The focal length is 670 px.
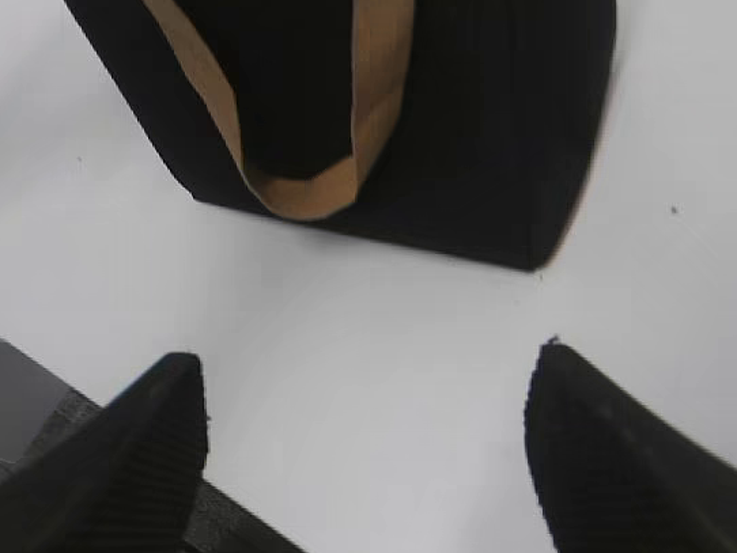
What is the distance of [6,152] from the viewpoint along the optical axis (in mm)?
530

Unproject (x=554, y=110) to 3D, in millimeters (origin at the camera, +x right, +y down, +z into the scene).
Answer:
(90, -80, 322)

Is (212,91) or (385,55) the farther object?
(212,91)

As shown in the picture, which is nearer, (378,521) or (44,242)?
(378,521)

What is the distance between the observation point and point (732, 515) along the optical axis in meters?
0.070

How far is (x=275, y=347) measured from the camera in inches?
15.38

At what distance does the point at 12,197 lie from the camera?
50.7 centimetres

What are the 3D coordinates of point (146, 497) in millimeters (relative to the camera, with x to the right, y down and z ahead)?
(-31, 31, 94)

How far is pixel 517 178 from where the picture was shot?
1.028ft

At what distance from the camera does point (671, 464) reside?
3.18 inches

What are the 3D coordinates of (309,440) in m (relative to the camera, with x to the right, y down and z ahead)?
(-0.032, 0.088, 0.358)

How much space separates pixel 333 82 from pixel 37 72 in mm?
367

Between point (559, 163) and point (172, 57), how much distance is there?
0.209 m

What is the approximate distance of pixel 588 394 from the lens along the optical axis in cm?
9.8

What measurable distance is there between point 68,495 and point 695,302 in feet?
1.057

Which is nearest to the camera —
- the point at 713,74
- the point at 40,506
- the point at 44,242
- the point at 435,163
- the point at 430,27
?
the point at 40,506

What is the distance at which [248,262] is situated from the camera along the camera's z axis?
0.424m

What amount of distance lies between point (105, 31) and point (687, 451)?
14.34 inches

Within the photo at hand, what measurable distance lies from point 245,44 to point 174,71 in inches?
2.32

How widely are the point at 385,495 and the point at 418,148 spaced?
0.172m

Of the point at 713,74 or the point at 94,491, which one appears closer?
the point at 94,491

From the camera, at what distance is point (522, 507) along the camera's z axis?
0.313m

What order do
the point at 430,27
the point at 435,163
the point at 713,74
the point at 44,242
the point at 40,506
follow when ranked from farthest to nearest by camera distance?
the point at 44,242 → the point at 713,74 → the point at 435,163 → the point at 430,27 → the point at 40,506
